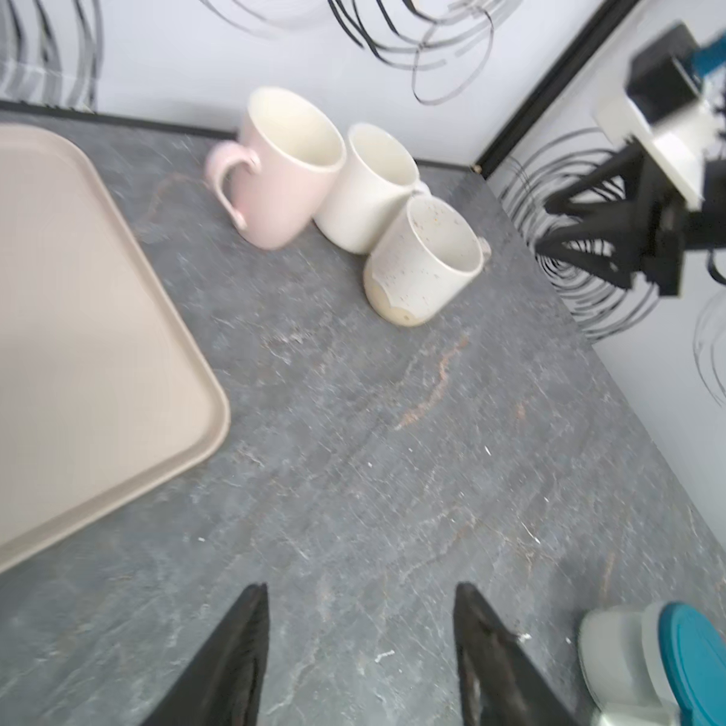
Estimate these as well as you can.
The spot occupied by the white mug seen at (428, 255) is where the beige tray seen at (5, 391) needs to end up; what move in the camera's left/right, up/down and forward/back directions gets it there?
26.1 cm right; 10.2 cm up; 11.5 cm forward

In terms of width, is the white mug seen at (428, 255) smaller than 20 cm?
Yes

